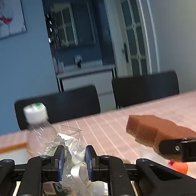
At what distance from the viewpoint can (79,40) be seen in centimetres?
251.7

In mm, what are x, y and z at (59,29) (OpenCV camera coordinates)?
(-548, -1053, 2382)

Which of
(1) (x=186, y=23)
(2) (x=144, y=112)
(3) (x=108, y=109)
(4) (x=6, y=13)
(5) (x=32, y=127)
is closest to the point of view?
(5) (x=32, y=127)

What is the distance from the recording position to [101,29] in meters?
2.362

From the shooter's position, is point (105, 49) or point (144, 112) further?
point (105, 49)

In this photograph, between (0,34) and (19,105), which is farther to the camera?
(0,34)

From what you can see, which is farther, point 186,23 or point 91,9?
point 91,9

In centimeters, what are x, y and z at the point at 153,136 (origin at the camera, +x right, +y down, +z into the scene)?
(8.4, 5.5, 24.2)

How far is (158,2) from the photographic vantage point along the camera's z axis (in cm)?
111.6

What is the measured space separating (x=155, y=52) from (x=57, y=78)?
3.966 ft

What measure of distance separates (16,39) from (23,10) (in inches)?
14.41

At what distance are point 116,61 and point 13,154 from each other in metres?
1.949

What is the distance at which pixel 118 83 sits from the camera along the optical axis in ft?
3.008

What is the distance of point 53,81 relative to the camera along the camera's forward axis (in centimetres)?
195.6

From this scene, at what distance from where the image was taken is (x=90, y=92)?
83.9cm

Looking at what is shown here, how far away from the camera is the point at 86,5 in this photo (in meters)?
2.416

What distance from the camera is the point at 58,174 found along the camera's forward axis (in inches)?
3.61

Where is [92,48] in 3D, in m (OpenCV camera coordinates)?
(-0.078, -0.773, 2.596)

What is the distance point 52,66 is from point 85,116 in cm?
129.7

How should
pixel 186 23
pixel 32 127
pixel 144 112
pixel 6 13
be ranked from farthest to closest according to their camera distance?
pixel 6 13, pixel 186 23, pixel 144 112, pixel 32 127

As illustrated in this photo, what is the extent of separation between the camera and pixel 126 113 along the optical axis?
75.4cm

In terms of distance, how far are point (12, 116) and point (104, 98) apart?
1197 mm

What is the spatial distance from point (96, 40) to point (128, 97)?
1898 mm
